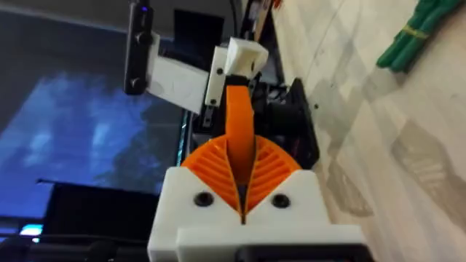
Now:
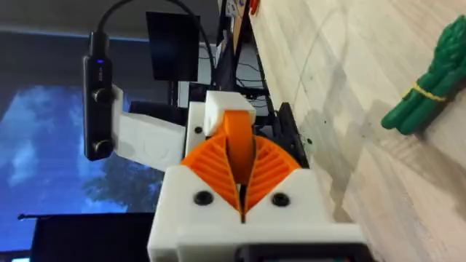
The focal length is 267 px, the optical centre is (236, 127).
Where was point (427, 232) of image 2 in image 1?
[405, 153]
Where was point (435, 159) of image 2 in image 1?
[417, 91]
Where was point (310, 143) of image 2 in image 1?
[316, 108]
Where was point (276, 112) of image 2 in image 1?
[288, 87]
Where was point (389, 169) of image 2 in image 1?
[381, 111]
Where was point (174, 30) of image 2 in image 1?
[200, 27]
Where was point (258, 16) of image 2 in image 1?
[280, 9]
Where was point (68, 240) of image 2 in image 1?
[79, 209]
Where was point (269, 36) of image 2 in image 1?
[289, 23]
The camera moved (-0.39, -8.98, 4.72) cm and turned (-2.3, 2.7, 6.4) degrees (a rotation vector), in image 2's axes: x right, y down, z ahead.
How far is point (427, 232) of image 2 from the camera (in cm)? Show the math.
Same point in image 1: (405, 153)
Lens distortion: small
Corrected for the turn = (405, 153) rotated by (2.3, -2.7, -6.4) degrees = (389, 124)
Disparity in y = 124 - 232 = -108 px
Pixels from centre = 124 - 127 = -3 px
Depth = (focal length * move down - pixels from centre * move ahead) / disparity = (267 * (-8.98) - (-3) * 4.72) / (-108) = (-2397.66 - (-14.16)) / (-108) = -2383.5 / (-108) = 22.1 cm
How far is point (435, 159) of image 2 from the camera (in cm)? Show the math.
Same point in image 1: (417, 91)
Lens distortion: small
Corrected for the turn = (417, 91) rotated by (2.3, -2.7, -6.4) degrees = (395, 62)
Disparity in y = 62 - 159 = -97 px
Pixels from centre = 62 - 127 = -65 px
Depth = (focal length * move down - pixels from centre * move ahead) / disparity = (267 * (-8.98) - (-65) * 4.72) / (-97) = (-2397.66 - (-306.8)) / (-97) = -2090.86 / (-97) = 21.6 cm
